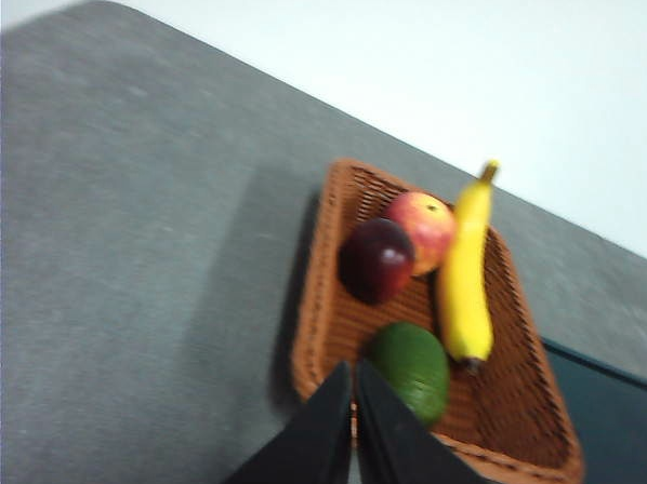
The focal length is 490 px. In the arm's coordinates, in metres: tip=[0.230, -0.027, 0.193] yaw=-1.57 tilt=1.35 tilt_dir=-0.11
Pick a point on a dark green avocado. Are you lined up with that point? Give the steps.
Dark green avocado: at (411, 368)
Going straight down, the gripper lands: below the picture
Gap right in the picture ≈ 0.087 m
Gap up in the picture ≈ 0.122 m
Picture right, in the arm's axes = (cos(yaw), sin(yaw)) = (cos(-1.57), sin(-1.57)) = (0.001, -1.000)
Picture up, in the arm's axes = (-sin(yaw), cos(yaw)) = (1.000, 0.001)
Move = gap right · picture right + gap up · picture up = 0.087 · (0.001, -1.000) + 0.122 · (1.000, 0.001) = (0.122, -0.087) m
Goal = tip + move = (0.230, -0.027) + (0.122, -0.087) = (0.352, -0.114) m
Length of the move = √(0.122² + (-0.087)²) = 0.150 m
Lined up (within 0.02 m)? 0.150 ≥ 0.02, so no
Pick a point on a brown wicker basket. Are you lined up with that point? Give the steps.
Brown wicker basket: at (326, 311)
Going straight down, the gripper lands: below the picture
Gap right in the picture ≈ 0.029 m
Gap up in the picture ≈ 0.145 m
Picture right, in the arm's axes = (cos(yaw), sin(yaw)) = (cos(-1.57), sin(-1.57)) = (0.001, -1.000)
Picture up, in the arm's axes = (-sin(yaw), cos(yaw)) = (1.000, 0.001)
Move = gap right · picture right + gap up · picture up = 0.029 · (0.001, -1.000) + 0.145 · (1.000, 0.001) = (0.145, -0.029) m
Goal = tip + move = (0.230, -0.027) + (0.145, -0.029) = (0.375, -0.056) m
Length of the move = √(0.145² + (-0.029)²) = 0.148 m
Lined up (within 0.02 m)? 0.148 ≥ 0.02, so no
